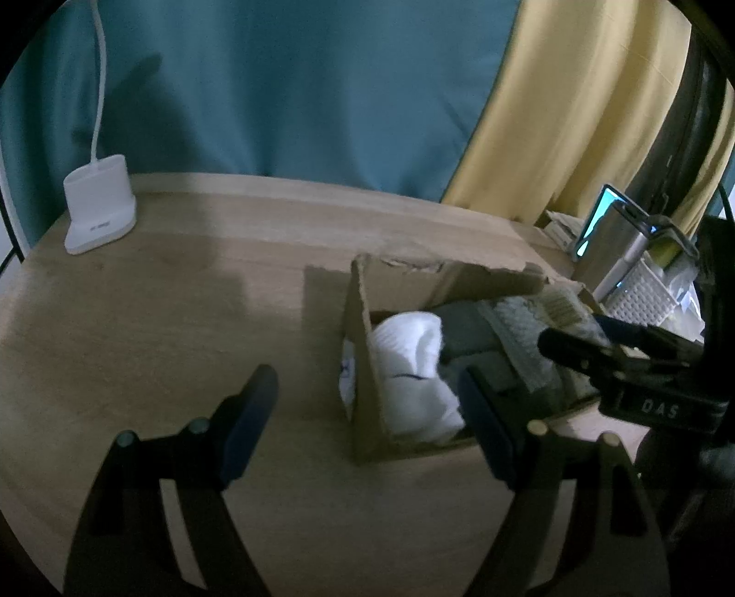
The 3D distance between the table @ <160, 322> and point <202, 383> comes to 3 inches.
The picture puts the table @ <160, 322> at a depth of 7 inches.
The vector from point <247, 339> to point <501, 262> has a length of 13 inches.
